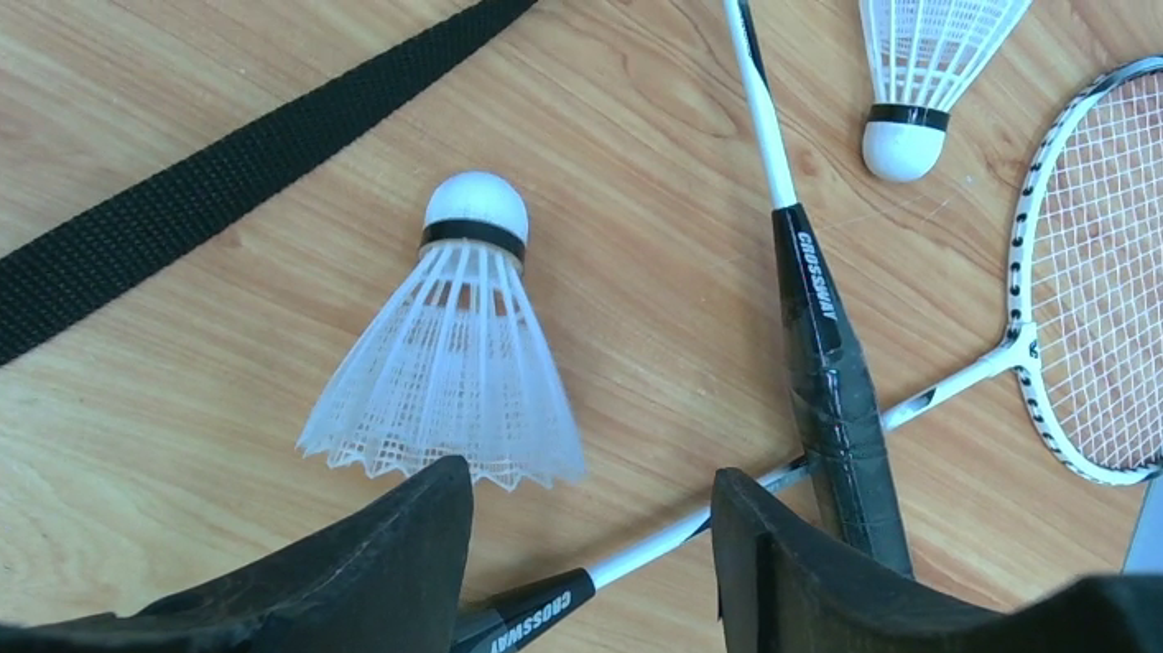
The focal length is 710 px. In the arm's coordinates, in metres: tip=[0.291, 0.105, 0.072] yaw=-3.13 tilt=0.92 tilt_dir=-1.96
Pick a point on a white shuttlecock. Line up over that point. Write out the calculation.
White shuttlecock: pixel (446, 387)
Where the gripper would land: (519, 449)
Gap right in the picture ≈ -0.019 m
Gap up in the picture ≈ 0.017 m
Picture right, in the arm's axes = (cos(yaw), sin(yaw)) = (cos(-3.13), sin(-3.13)) = (-1.000, -0.012)
Picture up, in the arm's axes = (-sin(yaw), cos(yaw)) = (0.012, -1.000)
Move = gap right × picture right + gap up × picture up = -0.019 × (-1.000, -0.012) + 0.017 × (0.012, -1.000) = (0.019, -0.017) m
Goal = tip + move = (0.291, 0.105) + (0.019, -0.017) = (0.310, 0.088) m
Distance to move = √(0.019² + (-0.017)²) = 0.025 m
Lined up to begin with (within 0.02 m)? 0.025 ≥ 0.02, so no
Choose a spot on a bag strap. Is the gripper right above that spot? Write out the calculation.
Bag strap: pixel (68, 272)
Where the gripper would land: (519, 449)
Gap right in the picture ≈ -0.099 m
Gap up in the picture ≈ 0.044 m
Picture right, in the arm's axes = (cos(yaw), sin(yaw)) = (cos(-3.13), sin(-3.13)) = (-1.000, -0.012)
Picture up, in the arm's axes = (-sin(yaw), cos(yaw)) = (0.012, -1.000)
Move = gap right × picture right + gap up × picture up = -0.099 × (-1.000, -0.012) + 0.044 × (0.012, -1.000) = (0.100, -0.043) m
Goal = tip + move = (0.291, 0.105) + (0.100, -0.043) = (0.391, 0.062) m
Distance to move = √(0.100² + (-0.043)²) = 0.109 m
Lined up (within 0.02 m)? 0.109 ≥ 0.02, so no
